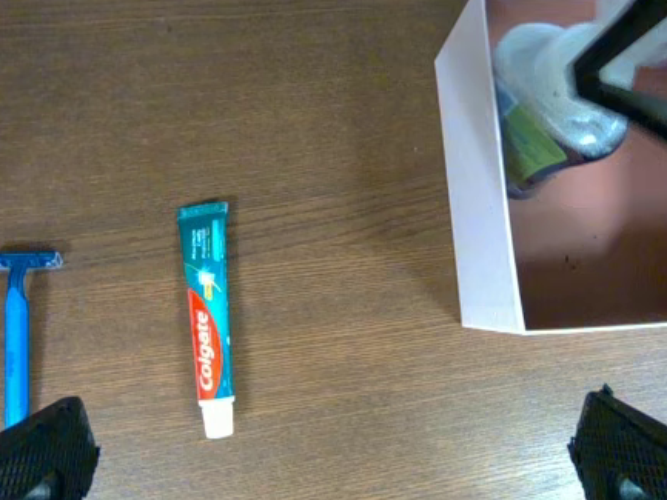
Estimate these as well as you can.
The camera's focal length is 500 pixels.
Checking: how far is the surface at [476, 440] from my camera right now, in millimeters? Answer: Roughly 326 millimeters
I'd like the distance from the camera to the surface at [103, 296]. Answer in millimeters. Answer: Roughly 321 millimeters
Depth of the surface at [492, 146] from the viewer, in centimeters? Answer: Roughly 26.4 centimeters
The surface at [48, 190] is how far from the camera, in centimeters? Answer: Roughly 32.7 centimeters
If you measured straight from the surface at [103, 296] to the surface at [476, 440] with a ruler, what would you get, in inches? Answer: Roughly 10.2 inches
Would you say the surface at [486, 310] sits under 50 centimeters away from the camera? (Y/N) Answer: Y
